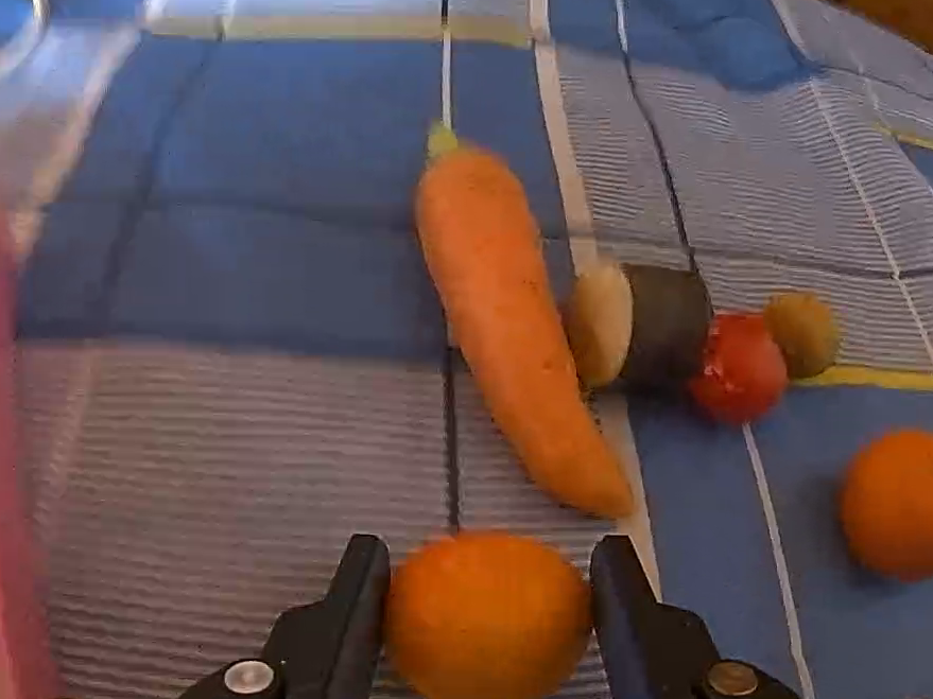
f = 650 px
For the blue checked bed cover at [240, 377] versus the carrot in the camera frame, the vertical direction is down.
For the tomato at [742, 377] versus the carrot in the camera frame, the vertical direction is down.
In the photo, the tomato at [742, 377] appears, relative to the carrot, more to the right.
